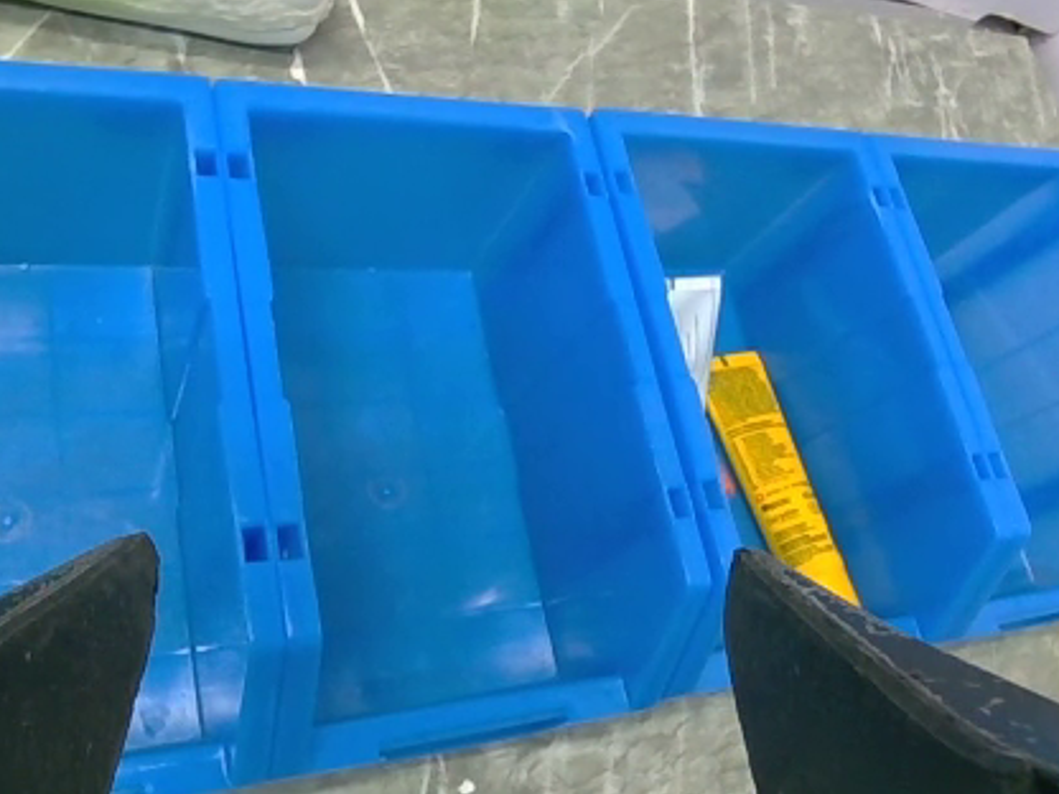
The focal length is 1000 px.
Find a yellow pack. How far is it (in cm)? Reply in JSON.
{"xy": [744, 405], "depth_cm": 51.4}
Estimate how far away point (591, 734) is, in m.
0.436
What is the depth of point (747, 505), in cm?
50.6
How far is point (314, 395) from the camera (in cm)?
44.3
